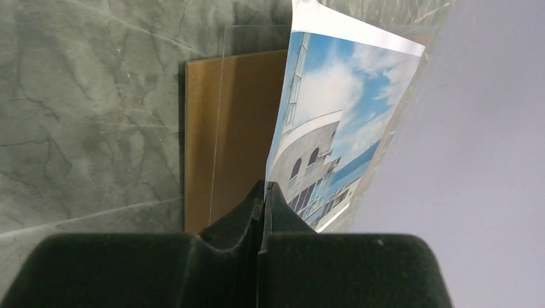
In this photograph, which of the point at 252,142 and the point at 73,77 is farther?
the point at 252,142

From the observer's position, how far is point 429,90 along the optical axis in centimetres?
50.4

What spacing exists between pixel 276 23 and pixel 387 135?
17.17 inches

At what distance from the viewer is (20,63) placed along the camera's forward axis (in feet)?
0.244

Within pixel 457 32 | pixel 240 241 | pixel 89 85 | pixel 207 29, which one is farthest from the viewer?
pixel 457 32

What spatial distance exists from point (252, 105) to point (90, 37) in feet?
0.279

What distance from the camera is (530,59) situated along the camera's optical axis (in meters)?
0.407

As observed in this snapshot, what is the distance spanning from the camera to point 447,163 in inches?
20.83

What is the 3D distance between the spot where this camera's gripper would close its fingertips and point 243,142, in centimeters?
3.3

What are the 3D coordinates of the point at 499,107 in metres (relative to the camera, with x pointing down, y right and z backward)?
(-0.074, 0.361, -0.450)

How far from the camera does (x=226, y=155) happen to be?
0.159m

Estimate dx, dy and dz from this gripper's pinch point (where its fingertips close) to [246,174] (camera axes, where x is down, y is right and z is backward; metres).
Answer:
(-0.004, -0.015, -0.036)

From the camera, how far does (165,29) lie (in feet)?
0.330

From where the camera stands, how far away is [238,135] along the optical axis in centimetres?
15.9

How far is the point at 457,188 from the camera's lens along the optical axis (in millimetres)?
533

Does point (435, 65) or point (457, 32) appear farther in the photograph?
point (435, 65)

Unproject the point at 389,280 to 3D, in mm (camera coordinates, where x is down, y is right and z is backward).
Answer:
(14, 12, -31)

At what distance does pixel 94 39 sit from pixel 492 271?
28.20 inches

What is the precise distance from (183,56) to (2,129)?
2.42 inches

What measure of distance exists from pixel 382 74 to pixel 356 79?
0.070 metres

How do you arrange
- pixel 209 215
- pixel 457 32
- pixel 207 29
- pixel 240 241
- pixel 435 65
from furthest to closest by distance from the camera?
pixel 435 65, pixel 457 32, pixel 209 215, pixel 207 29, pixel 240 241

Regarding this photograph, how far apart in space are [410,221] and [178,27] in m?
0.646

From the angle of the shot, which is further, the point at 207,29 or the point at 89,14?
the point at 207,29

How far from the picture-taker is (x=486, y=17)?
1.381 feet

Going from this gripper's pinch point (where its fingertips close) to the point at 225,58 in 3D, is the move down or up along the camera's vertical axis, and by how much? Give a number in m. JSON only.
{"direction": "up", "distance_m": 0.061}

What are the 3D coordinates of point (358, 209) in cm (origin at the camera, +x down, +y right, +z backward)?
(14.0, 19.9, -68.6)

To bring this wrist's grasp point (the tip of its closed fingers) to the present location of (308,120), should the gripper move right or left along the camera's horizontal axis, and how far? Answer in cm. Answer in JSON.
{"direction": "right", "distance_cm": 2.9}
